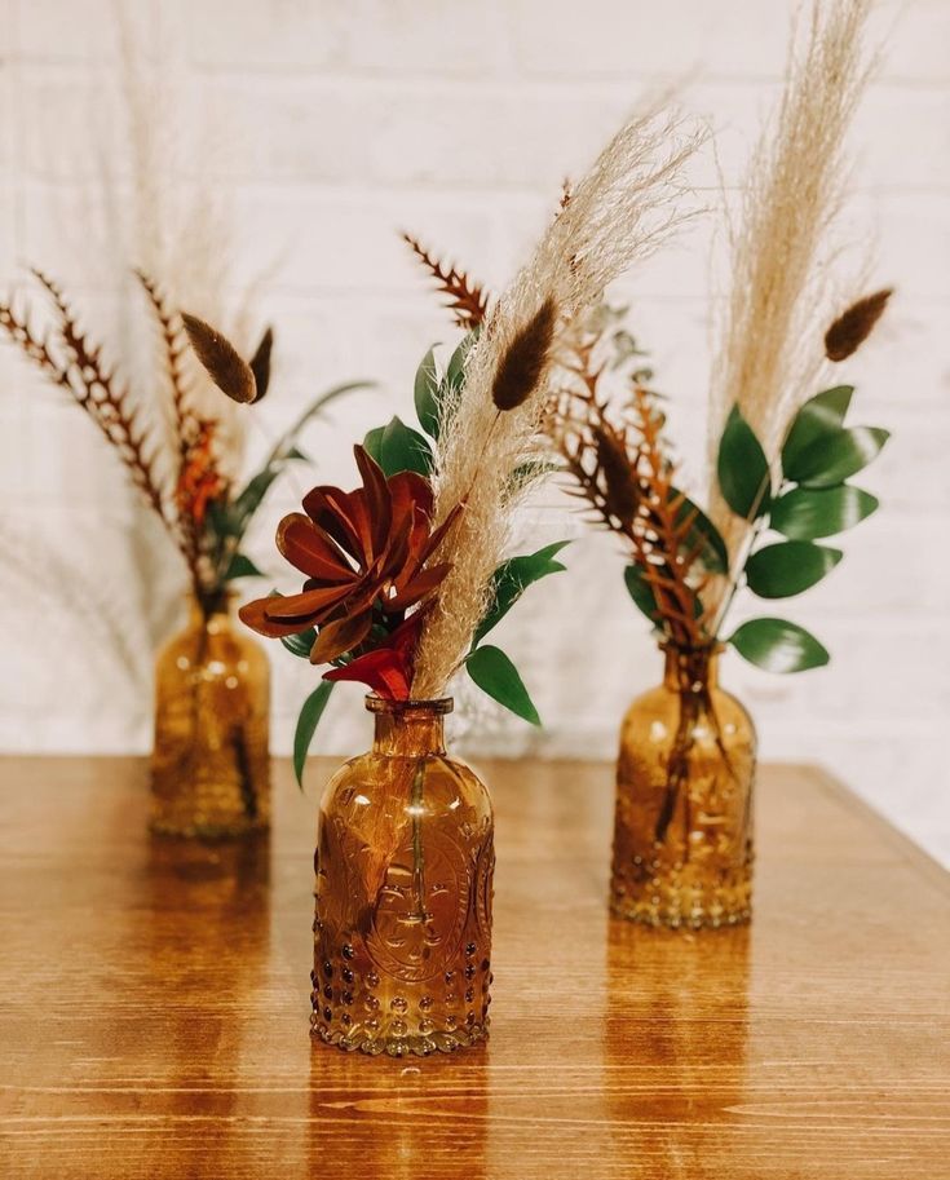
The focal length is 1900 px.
Q: In this picture, how far from the camera is the spot at <471, 891> in cm?
A: 68.5
Q: Camera distance of the dried floral arrangement seen at <463, 454> in cm?
A: 65.3
Q: Checking: how far is the dried floral arrangement seen at <463, 454> from the spot at <471, 891> in cm?
A: 15.8
